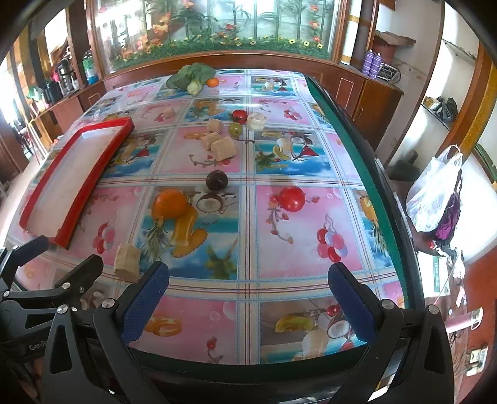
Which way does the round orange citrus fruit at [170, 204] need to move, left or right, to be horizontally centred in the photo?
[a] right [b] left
[a]
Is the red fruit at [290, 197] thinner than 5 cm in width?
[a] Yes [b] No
[a]
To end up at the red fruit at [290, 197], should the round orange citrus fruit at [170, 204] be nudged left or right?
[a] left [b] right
[b]
